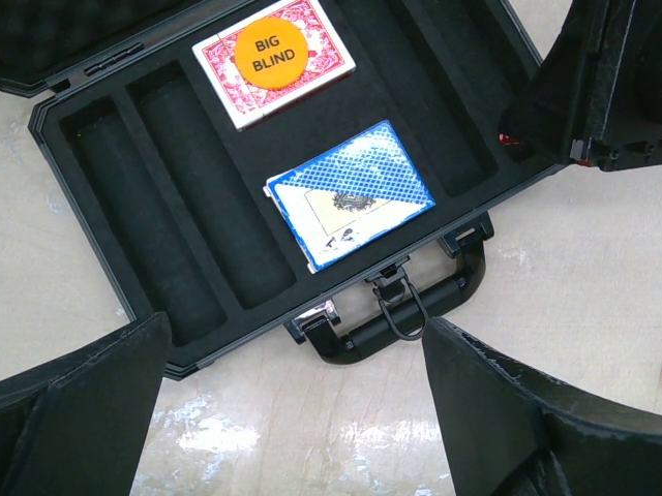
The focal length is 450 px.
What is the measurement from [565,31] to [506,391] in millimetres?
213

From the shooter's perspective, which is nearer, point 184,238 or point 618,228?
point 184,238

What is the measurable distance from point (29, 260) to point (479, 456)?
0.363 meters

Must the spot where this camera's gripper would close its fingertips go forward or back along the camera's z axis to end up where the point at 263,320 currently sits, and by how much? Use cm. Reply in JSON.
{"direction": "forward", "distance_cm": 14.4}

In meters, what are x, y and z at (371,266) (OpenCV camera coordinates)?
(0.027, 0.012, 0.297)

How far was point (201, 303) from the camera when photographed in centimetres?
30.8

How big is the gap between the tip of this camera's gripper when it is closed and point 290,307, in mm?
146

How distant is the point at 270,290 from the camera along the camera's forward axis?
0.998 ft

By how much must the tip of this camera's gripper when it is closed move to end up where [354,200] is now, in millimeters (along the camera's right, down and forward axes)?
(26, -56, 143)

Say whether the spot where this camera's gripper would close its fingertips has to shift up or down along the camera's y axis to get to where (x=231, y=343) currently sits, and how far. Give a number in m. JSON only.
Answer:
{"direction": "down", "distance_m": 0.037}

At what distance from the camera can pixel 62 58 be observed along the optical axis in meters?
0.296

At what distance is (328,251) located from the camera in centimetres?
28.7

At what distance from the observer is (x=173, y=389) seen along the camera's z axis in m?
0.339

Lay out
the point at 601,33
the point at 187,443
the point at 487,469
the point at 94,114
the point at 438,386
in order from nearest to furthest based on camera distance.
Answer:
the point at 487,469 → the point at 438,386 → the point at 601,33 → the point at 94,114 → the point at 187,443

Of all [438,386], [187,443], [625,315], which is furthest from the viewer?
[625,315]

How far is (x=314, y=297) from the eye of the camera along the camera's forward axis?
0.294m

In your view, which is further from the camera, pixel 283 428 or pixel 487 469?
pixel 283 428

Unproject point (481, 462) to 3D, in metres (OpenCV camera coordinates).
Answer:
(0.033, 0.047, 0.097)

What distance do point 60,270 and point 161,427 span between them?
14.5 centimetres

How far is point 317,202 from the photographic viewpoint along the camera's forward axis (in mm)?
289

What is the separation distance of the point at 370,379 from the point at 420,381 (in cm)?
3.9

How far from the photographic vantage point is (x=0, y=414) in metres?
0.068

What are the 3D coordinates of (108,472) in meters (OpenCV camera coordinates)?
(-0.052, 0.053, 0.102)

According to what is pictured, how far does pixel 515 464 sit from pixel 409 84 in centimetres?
29.6

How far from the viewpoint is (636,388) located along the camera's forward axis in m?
0.359

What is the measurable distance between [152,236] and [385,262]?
16.5cm
